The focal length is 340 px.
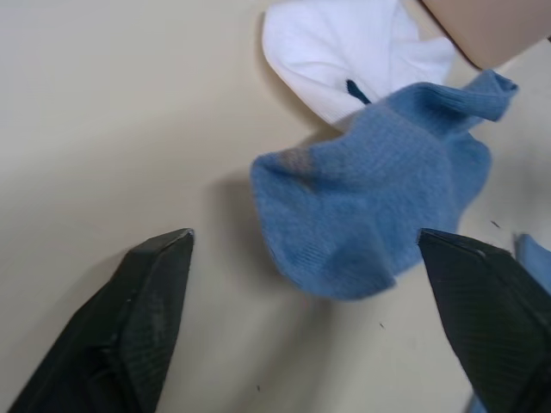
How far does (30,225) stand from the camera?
88mm

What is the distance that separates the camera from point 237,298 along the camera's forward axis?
104mm

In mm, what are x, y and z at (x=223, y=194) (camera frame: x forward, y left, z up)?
(117, 18, 4)

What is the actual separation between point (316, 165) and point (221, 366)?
0.207 feet

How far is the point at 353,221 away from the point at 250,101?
6.8 centimetres

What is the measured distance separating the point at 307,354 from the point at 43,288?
7.7 centimetres

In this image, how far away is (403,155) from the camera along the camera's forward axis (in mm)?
121

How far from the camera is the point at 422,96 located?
161mm

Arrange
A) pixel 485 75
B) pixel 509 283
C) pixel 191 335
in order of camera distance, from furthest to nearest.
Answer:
pixel 485 75 → pixel 191 335 → pixel 509 283

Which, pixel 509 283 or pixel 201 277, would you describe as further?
pixel 201 277

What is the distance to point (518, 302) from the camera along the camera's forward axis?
0.062 meters

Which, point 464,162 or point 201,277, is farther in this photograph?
point 464,162

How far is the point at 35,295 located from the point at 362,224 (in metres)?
0.095

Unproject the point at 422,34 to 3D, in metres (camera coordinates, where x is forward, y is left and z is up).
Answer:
(0.276, -0.120, 0.140)

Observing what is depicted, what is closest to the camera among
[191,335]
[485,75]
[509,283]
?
[509,283]

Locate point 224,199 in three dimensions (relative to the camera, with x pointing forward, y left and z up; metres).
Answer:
(0.116, 0.017, 0.002)

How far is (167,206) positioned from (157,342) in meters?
0.047

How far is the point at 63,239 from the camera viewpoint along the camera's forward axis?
0.090 metres

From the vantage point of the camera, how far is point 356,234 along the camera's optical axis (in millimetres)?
113

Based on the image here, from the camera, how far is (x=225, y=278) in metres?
0.105

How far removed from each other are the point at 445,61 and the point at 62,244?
0.897 feet

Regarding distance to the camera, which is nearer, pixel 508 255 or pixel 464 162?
pixel 508 255

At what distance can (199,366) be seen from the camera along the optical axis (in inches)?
3.58
